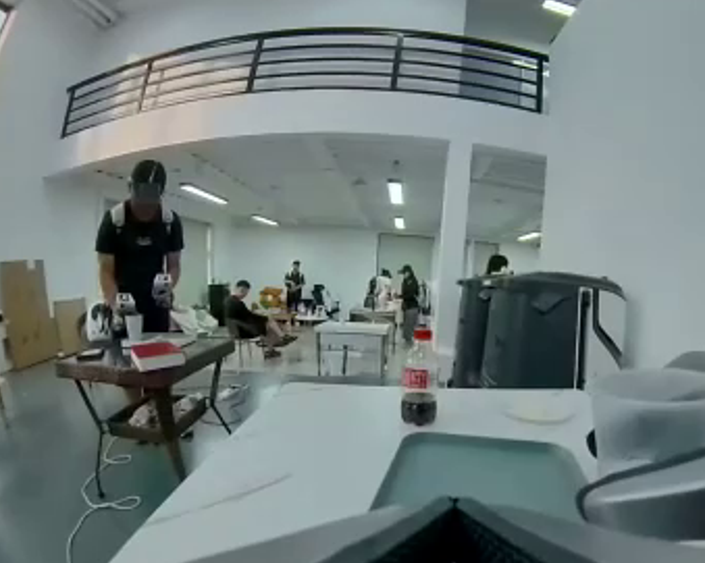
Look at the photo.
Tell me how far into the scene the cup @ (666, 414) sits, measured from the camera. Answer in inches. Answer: About 3.0 inches.
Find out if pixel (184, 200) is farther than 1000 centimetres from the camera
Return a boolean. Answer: False
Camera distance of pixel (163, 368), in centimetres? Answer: About 108.4 centimetres.
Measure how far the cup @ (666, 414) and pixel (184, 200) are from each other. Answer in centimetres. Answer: About 693.8 centimetres.
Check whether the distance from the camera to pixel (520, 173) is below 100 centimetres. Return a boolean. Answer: False
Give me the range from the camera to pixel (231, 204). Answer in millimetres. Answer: About 5650 millimetres.
